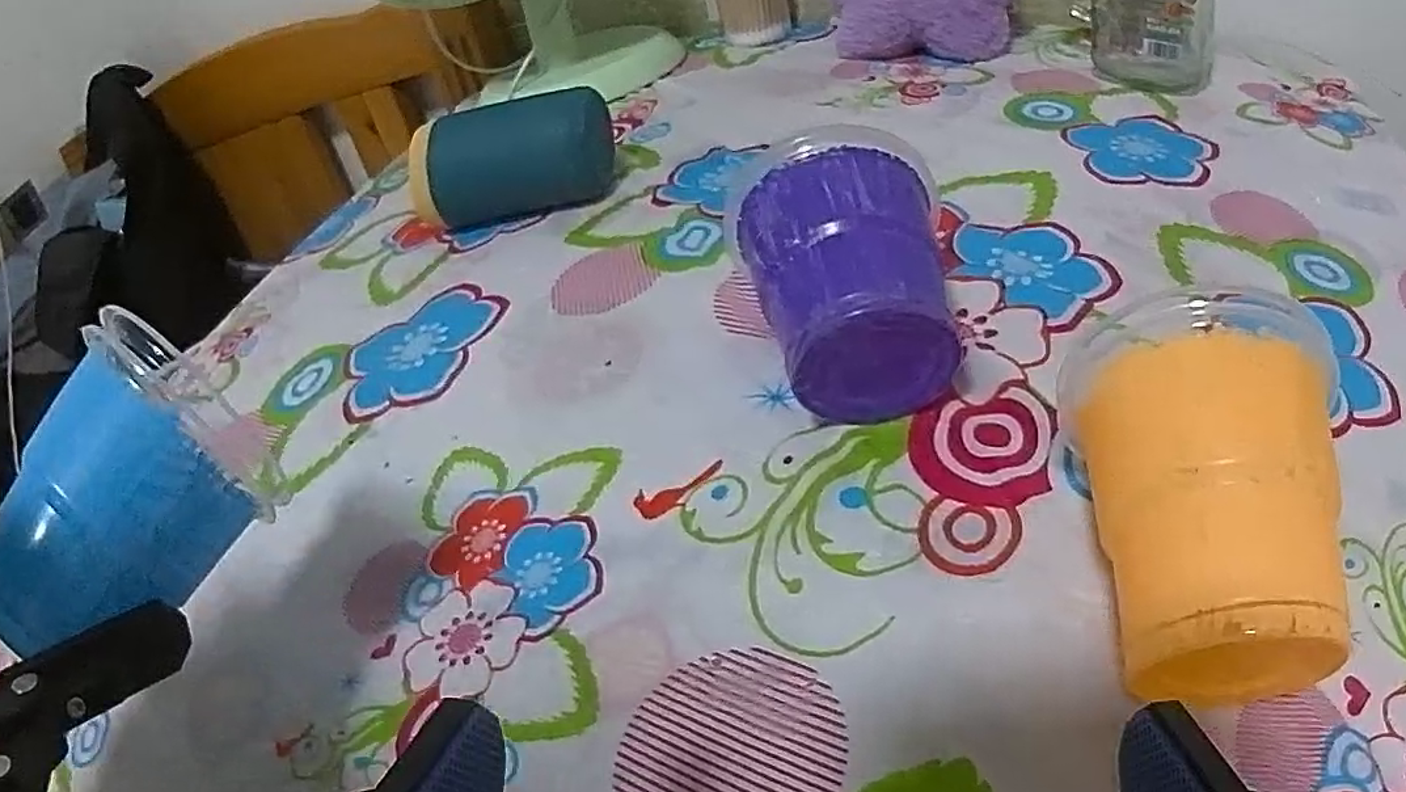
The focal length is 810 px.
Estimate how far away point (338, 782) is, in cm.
19.6
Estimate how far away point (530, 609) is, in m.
0.230
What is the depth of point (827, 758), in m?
0.186
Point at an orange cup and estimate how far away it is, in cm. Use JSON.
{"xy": [1191, 401], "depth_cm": 16.1}
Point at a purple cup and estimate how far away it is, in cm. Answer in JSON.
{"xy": [834, 241], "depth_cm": 23.6}
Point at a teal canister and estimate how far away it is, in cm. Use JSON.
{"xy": [506, 159], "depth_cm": 38.2}
